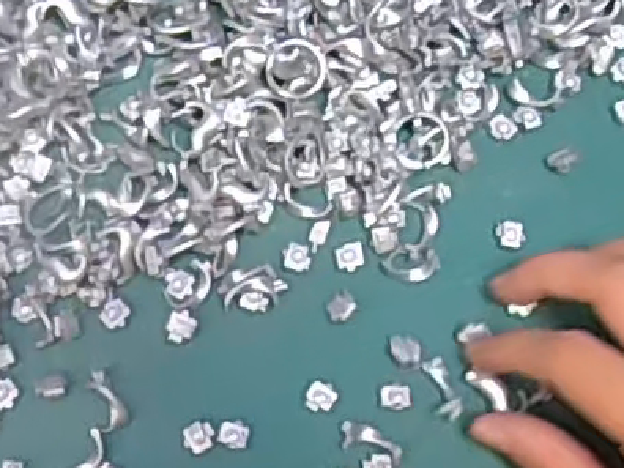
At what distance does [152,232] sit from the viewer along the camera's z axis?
0.322 m

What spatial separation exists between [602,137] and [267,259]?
0.126 metres

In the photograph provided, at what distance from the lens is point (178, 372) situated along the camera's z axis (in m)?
0.318

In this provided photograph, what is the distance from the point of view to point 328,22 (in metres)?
0.341

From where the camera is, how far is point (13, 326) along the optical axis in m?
0.315

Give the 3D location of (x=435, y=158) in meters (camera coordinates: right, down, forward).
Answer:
(0.042, -0.026, 0.341)

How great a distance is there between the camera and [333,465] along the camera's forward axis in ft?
1.030

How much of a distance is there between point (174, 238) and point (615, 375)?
0.140 m

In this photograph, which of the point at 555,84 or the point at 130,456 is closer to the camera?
the point at 130,456

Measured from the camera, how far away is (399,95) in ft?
1.134

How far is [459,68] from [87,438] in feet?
0.586

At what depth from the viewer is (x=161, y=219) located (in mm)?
324

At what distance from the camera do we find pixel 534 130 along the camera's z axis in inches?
13.81

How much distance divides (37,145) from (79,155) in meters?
0.015

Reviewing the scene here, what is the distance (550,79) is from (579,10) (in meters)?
0.027

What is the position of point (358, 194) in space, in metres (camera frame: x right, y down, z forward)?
(0.015, -0.013, 0.335)

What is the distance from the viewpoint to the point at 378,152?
336 millimetres

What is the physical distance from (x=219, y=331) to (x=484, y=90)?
12.6 cm

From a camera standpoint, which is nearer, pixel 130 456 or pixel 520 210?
pixel 130 456

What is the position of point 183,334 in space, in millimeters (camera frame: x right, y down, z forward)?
(-42, 32, 319)

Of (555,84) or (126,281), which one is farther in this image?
(555,84)
